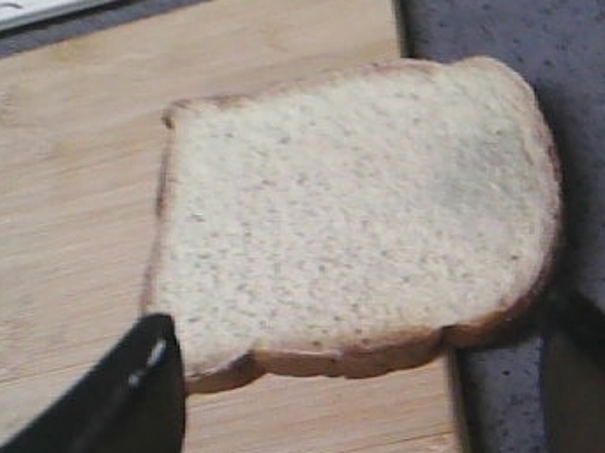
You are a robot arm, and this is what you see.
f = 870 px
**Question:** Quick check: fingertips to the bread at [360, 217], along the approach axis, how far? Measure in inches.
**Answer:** I'd say 6 inches.

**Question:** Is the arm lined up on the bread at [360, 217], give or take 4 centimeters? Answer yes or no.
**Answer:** No

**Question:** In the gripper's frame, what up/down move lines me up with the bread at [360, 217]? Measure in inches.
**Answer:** You'd move 2 inches down.

